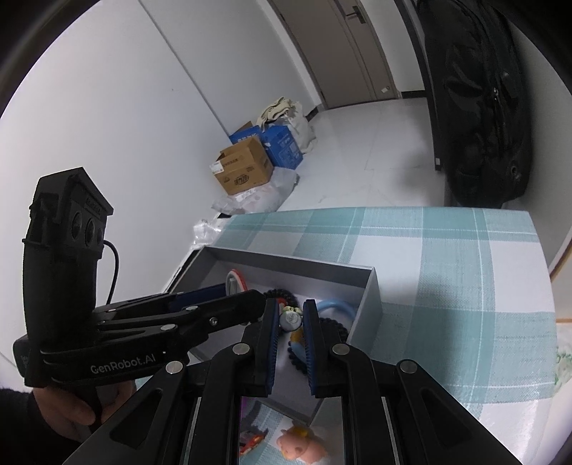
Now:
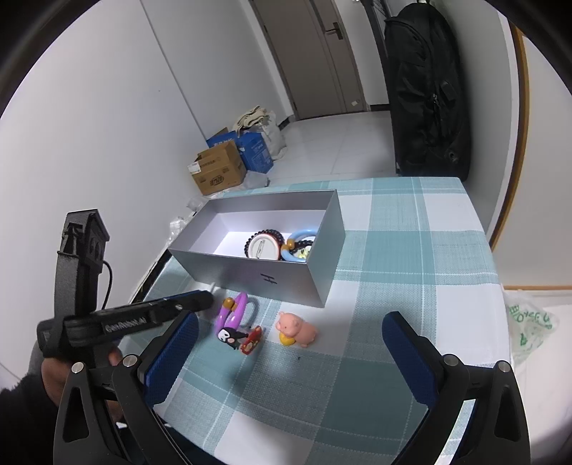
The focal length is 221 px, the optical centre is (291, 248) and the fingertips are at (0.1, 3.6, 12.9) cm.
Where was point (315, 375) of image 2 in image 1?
out of view
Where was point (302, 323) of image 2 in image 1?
[308, 445]
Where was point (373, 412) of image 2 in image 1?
out of view
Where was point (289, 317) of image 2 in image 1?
[292, 441]
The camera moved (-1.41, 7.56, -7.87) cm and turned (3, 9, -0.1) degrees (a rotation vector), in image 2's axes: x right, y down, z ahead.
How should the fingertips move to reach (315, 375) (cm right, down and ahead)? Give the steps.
Same point in image 1: out of view, so can't triangulate
Depth by eye ≈ 15.1 cm
Right of the camera ≈ 1.9 cm
Down from the camera ≈ 9.9 cm
From the fingertips = (right, down, depth) - fingertips = (1.9, 9.9, 15.1) - (0.1, 3.6, 12.9) = (1.8, 6.3, 2.2) cm
Would the fingertips close on that exact spot? no
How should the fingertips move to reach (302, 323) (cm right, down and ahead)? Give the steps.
Same point in image 1: (308, 445)
Lens distortion: too large to triangulate
Depth by eye ≈ 17.3 cm
Right of the camera ≈ 0.9 cm
Down from the camera ≈ 6.1 cm
From the fingertips = (right, down, depth) - fingertips = (0.9, 6.1, 17.3) - (0.1, 3.6, 12.9) = (0.8, 2.5, 4.4) cm
Would the fingertips close on that exact spot? no
